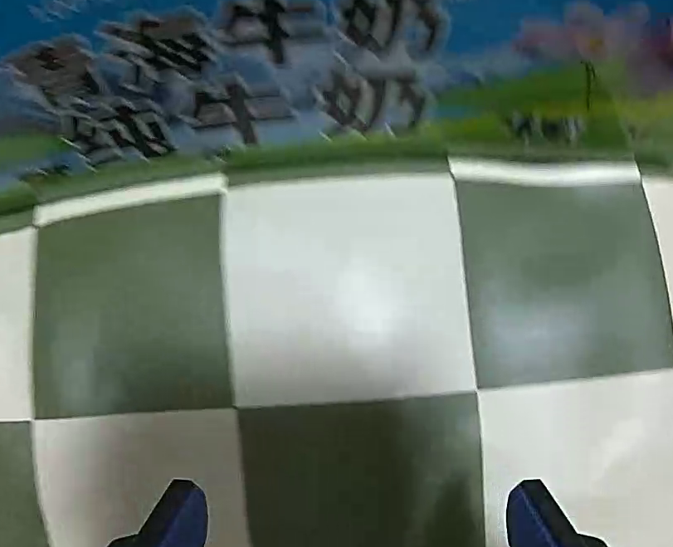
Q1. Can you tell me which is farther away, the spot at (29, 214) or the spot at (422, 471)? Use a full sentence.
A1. When the spot at (29, 214) and the spot at (422, 471) are compared by camera distance, the farther is the spot at (29, 214).

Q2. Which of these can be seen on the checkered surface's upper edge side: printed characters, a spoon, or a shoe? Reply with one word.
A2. Characters

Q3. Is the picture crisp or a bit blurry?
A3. A bit blurry

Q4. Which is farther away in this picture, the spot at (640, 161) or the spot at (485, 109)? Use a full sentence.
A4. Between the spot at (640, 161) and the spot at (485, 109), the object deeper in the scene is the spot at (640, 161).

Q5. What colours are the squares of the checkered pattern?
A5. The squares are dark greyish green and off-white.

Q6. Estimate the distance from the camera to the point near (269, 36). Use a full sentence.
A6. The distance between the lens and the point near (269, 36) is 110mm.

